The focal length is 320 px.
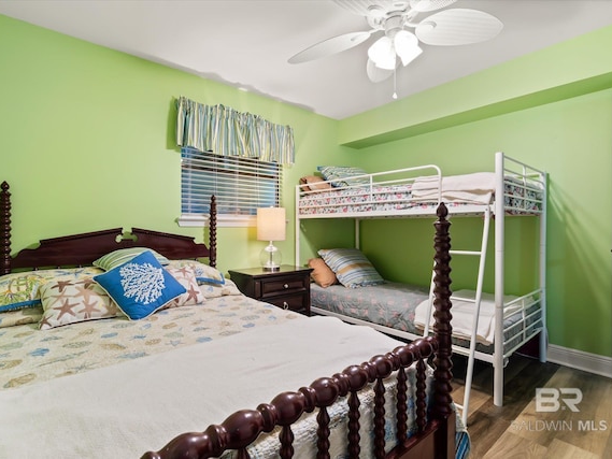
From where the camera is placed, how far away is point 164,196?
2.69 m

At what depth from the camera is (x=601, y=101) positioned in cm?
251

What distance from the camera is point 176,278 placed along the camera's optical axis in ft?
6.70

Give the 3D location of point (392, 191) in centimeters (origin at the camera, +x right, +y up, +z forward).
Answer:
(71, 31, 270)

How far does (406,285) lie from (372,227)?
90 cm

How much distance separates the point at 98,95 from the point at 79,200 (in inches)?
31.6

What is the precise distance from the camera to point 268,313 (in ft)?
5.94

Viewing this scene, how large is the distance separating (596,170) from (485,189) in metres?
1.12

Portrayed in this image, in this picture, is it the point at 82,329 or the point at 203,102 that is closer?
the point at 82,329

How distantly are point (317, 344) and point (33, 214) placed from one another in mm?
2136

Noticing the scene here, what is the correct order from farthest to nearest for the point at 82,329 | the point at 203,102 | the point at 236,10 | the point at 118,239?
the point at 203,102, the point at 118,239, the point at 236,10, the point at 82,329

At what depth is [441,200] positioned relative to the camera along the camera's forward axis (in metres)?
2.39

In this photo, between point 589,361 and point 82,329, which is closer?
point 82,329

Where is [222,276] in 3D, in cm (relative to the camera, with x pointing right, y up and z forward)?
(-64, -36, 244)

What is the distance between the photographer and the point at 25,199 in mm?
2095

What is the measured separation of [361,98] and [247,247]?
194cm

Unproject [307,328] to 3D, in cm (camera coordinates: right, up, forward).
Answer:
(0, -44, 144)

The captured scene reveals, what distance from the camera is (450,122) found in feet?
10.4

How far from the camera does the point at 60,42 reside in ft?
7.31

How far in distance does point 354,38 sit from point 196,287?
1.76m

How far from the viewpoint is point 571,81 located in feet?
7.74

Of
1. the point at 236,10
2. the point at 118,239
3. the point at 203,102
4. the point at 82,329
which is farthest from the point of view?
the point at 203,102

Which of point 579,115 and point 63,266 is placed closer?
point 63,266
